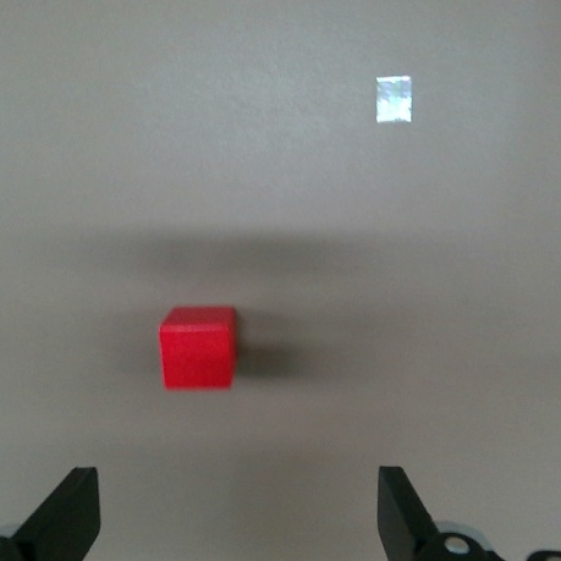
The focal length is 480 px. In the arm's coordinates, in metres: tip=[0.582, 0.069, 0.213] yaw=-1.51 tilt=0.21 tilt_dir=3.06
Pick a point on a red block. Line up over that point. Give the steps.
Red block: pixel (196, 335)
Where the gripper would land: (263, 301)
Gap right in the image ~ -0.043 m
Gap up in the image ~ -0.007 m
Image right, in the arm's axes = (cos(yaw), sin(yaw)) = (cos(-1.51), sin(-1.51)) = (0.061, -0.998)
Image up, in the arm's axes = (-sin(yaw), cos(yaw)) = (0.998, 0.061)
Move = gap right * image right + gap up * image up = -0.043 * (0.061, -0.998) + (-0.007) * (0.998, 0.061) = (-0.010, 0.042) m
New position = tip + move = (0.582, 0.069) + (-0.010, 0.042) = (0.572, 0.111) m
Length of the move = sqrt((-0.010)**2 + 0.042**2) = 0.043 m
Lined up before the move (within 0.02 m)? 0.043 >= 0.02, so no
